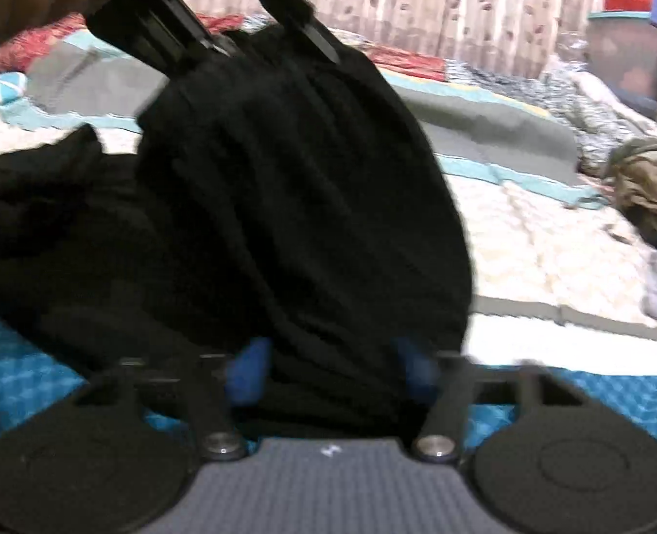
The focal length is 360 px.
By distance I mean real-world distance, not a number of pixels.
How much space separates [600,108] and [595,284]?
0.769 metres

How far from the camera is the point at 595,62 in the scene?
933 mm

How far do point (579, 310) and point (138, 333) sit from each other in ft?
0.977

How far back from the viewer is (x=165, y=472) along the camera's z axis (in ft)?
0.154

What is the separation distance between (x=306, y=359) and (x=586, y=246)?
36.4 centimetres

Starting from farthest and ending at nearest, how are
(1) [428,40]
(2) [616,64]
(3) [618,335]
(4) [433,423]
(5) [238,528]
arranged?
1. (1) [428,40]
2. (2) [616,64]
3. (3) [618,335]
4. (4) [433,423]
5. (5) [238,528]

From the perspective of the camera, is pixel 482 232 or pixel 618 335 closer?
pixel 618 335

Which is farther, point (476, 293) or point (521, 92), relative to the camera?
point (521, 92)

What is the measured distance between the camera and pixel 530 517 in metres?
0.036

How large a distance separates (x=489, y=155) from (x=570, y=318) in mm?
435

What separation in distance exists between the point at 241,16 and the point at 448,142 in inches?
37.14

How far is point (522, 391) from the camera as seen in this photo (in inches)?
2.82

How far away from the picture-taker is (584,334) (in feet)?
0.691

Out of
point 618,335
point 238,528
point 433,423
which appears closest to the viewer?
point 238,528

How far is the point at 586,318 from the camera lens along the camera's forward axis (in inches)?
8.83

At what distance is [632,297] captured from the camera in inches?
10.16

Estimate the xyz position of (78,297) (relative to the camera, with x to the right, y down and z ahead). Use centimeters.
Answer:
(-14.3, 1.9, 17.1)

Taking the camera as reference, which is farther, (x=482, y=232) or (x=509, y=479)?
(x=482, y=232)

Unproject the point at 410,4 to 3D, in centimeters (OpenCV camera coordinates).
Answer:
(31.8, -101.7, 111.4)

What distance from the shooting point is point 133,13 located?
0.151 m

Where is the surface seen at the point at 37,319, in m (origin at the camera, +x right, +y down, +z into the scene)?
(-0.160, 0.030, 0.150)

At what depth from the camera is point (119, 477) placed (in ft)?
0.142

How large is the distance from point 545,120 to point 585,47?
0.901 metres
